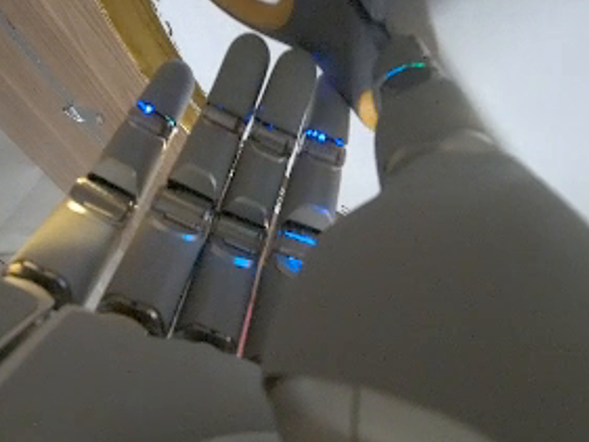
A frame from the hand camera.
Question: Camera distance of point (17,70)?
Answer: 39.2 cm

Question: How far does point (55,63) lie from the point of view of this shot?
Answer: 34.0 cm

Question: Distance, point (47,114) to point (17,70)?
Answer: 5.5 cm

